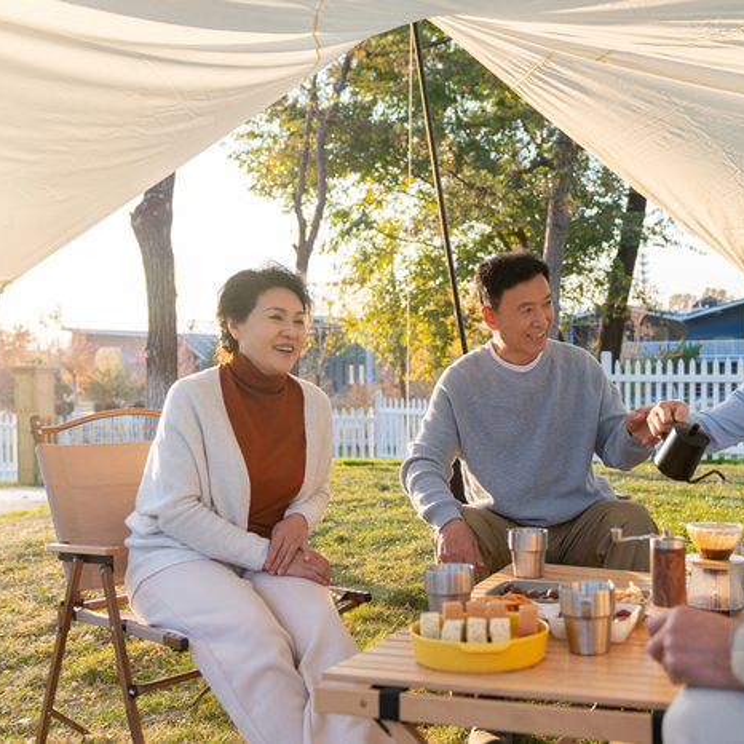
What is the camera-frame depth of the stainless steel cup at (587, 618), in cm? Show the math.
Opposite edges: (587, 580), (587, 655)
Real span parallel to the image plane ≈ 14.8 cm
Apparent span = 655 − 580 = 75 px
Focal length ≈ 820 px
Depth = focal length × real span / apparent span = 820 × 14.8 / 75 = 161.8 cm
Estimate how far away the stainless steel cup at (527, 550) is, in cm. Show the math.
Opposite edges: (527, 527), (527, 578)
Real span parallel to the image plane ≈ 14.1 cm
Apparent span = 578 − 527 = 51 px
Depth = focal length × real span / apparent span = 820 × 14.1 / 51 = 226.7 cm
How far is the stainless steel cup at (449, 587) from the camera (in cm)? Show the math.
Opposite edges: (424, 585), (474, 585)
Real span parallel to the image plane ≈ 10.9 cm
Apparent span = 474 − 424 = 50 px
Depth = focal length × real span / apparent span = 820 × 10.9 / 50 = 178.8 cm
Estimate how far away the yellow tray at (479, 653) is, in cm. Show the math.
Opposite edges: (411, 646), (546, 646)
Real span parallel to the image plane ≈ 24.8 cm
Apparent span = 546 − 411 = 135 px
Depth = focal length × real span / apparent span = 820 × 24.8 / 135 = 150.6 cm
